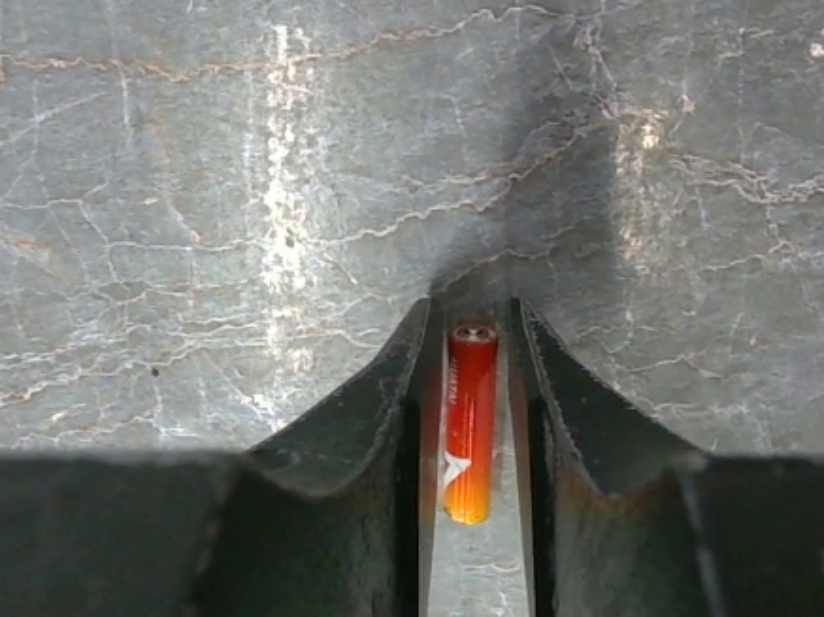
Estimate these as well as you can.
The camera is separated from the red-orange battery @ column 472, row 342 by 0.15 m.
